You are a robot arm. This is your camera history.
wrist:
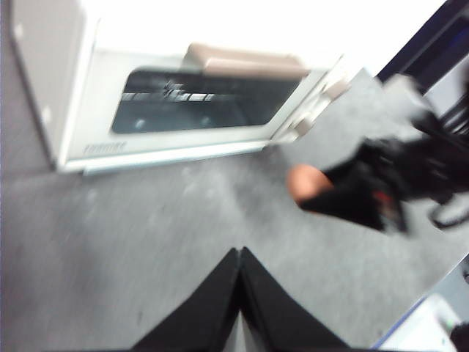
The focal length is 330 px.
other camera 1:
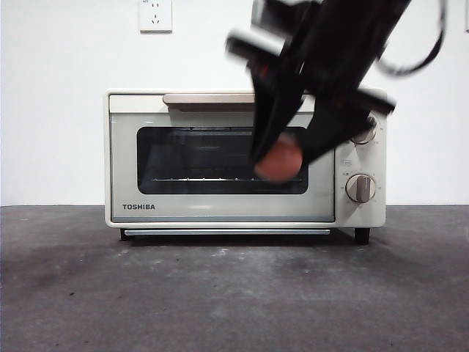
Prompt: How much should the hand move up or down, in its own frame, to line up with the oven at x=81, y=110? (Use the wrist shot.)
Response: Estimate: 25mm up.

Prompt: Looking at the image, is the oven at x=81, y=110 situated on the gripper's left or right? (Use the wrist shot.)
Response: Left, judging by the image.

